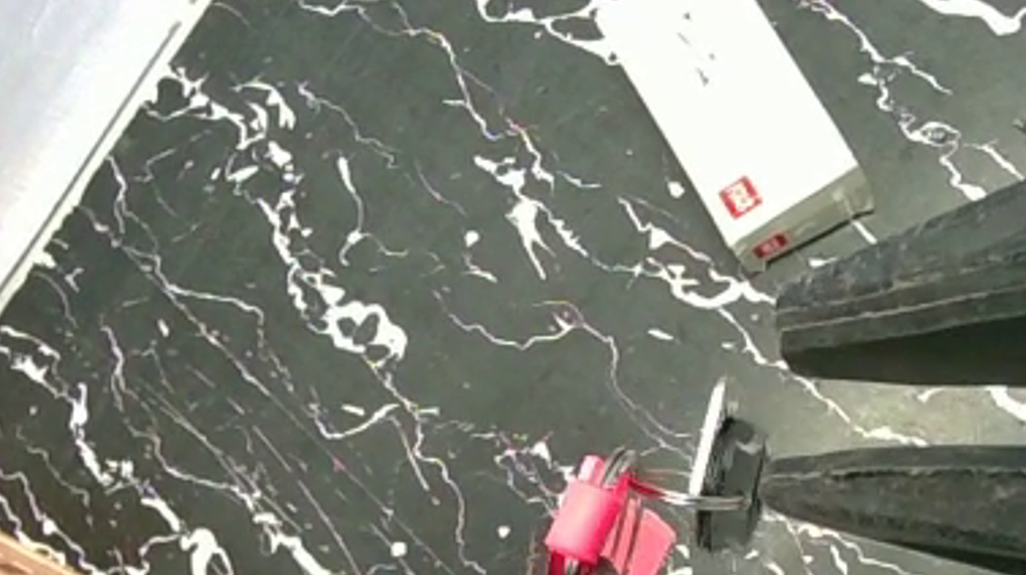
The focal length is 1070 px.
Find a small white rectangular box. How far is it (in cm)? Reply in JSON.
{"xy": [777, 180], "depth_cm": 37.8}
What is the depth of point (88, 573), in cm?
50.5
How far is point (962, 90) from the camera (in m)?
0.394
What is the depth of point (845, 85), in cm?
40.9
